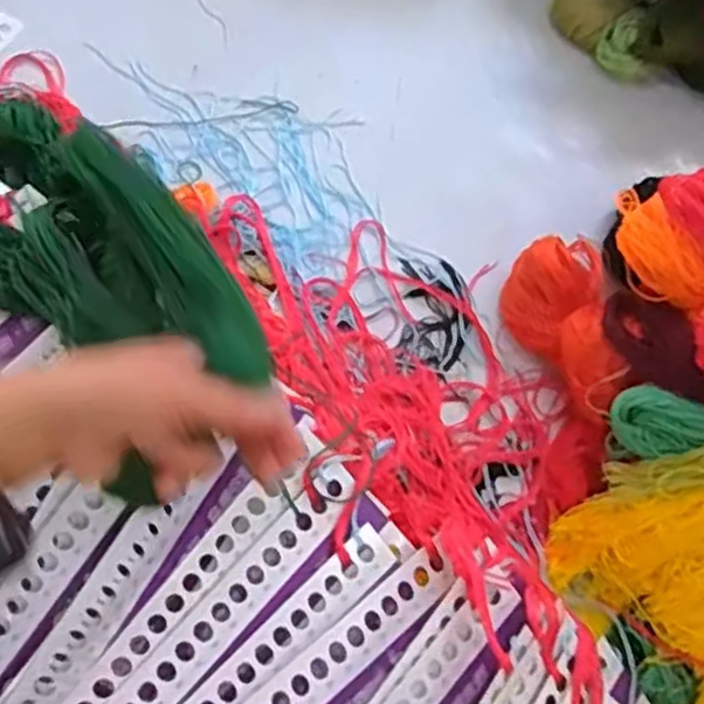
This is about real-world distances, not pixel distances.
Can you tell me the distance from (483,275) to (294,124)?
0.685ft

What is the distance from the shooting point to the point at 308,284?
0.60m

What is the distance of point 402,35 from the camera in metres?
0.70

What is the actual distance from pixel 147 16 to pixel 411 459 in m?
0.46

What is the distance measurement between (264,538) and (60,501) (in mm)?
118

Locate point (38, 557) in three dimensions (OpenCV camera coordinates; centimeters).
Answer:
(-17.6, 11.5, 43.6)

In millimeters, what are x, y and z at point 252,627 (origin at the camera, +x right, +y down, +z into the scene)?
(-57, 154, 444)

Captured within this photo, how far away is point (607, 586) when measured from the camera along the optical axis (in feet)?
1.76

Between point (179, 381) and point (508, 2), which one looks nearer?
point (179, 381)

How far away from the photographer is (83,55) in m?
0.68

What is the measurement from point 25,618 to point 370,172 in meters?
0.42

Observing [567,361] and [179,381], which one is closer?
[179,381]

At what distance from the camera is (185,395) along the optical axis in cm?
34.8

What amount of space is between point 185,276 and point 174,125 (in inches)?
11.25

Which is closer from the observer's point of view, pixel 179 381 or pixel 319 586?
pixel 179 381

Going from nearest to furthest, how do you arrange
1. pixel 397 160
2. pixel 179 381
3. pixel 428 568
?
pixel 179 381
pixel 428 568
pixel 397 160

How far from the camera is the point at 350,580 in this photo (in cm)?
46.5

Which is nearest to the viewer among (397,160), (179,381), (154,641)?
(179,381)

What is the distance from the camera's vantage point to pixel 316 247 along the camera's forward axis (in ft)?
2.03

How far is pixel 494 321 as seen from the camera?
23.97 inches

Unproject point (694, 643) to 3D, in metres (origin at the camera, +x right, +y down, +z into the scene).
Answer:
(0.206, 0.176, 0.486)

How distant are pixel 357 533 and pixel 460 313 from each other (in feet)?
0.69

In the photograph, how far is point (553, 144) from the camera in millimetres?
678
